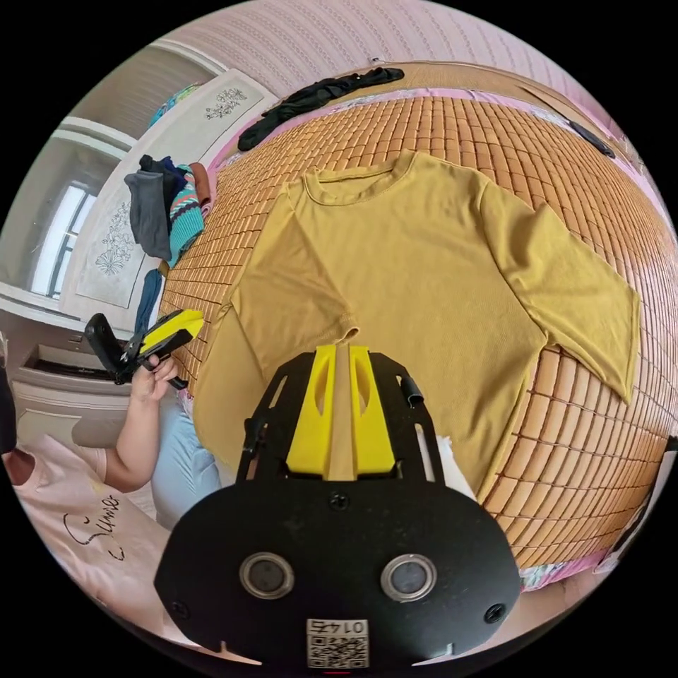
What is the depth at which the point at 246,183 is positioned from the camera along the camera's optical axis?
0.401 m

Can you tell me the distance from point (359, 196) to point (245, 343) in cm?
26.9

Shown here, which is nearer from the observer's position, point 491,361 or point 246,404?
point 491,361

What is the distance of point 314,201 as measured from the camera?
0.874 ft

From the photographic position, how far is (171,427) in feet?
1.159

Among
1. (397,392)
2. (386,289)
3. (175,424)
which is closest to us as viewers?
(397,392)

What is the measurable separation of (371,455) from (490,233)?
0.763ft

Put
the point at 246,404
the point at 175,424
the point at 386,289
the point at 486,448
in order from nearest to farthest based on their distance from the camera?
the point at 486,448
the point at 386,289
the point at 246,404
the point at 175,424

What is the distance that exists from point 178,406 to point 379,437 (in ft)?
1.825

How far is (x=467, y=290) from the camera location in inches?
6.27

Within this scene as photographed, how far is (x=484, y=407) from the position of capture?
13.8 centimetres

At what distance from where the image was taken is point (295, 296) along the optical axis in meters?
0.242

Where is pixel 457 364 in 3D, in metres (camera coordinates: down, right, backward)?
(0.015, 0.103, -0.156)

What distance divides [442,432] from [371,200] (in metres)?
0.284

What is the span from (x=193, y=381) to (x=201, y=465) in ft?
0.683

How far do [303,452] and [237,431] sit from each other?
0.861 feet

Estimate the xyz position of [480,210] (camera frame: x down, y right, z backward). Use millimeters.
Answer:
(-154, 159, -158)

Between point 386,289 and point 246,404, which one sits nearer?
point 386,289

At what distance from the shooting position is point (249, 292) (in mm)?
289

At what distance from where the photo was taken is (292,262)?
0.258 m

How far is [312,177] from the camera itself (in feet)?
0.913

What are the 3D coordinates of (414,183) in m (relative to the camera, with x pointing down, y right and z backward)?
(-0.214, 0.099, -0.199)

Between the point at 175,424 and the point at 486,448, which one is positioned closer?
the point at 486,448
